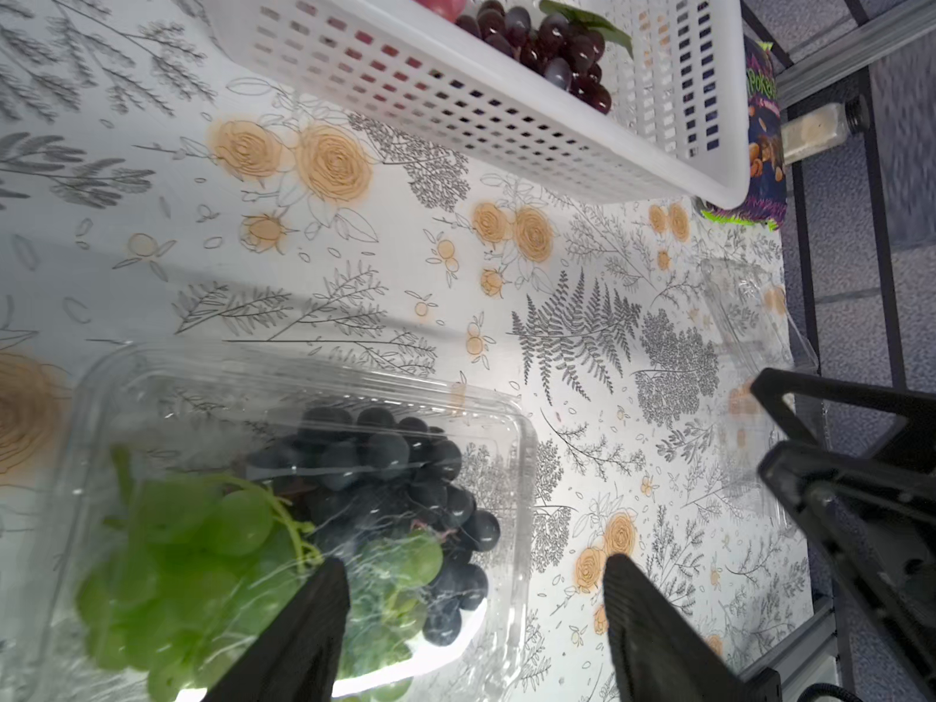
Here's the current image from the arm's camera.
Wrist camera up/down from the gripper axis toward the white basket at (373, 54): up
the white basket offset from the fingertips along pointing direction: 13.2 centimetres
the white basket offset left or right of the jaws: left: 4.0 centimetres
